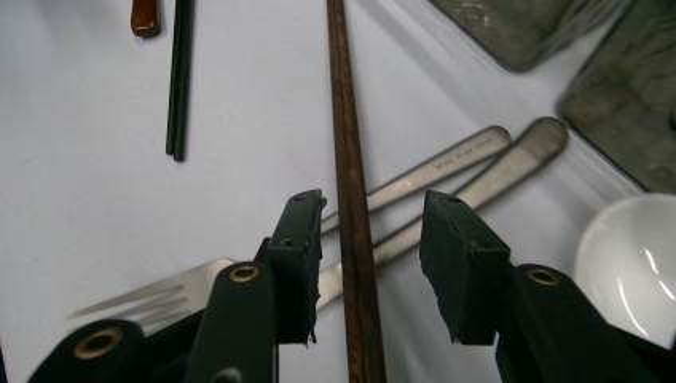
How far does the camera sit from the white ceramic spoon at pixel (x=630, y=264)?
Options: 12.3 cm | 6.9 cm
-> 12.3 cm
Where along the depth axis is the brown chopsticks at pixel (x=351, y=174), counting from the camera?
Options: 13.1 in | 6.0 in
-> 6.0 in
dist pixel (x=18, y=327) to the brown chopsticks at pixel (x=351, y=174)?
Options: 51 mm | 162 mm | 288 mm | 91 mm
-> 162 mm
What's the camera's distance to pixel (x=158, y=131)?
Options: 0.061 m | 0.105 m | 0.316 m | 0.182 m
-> 0.182 m
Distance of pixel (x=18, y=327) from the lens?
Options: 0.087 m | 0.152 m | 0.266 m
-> 0.152 m
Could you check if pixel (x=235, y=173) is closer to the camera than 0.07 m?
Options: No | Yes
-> No
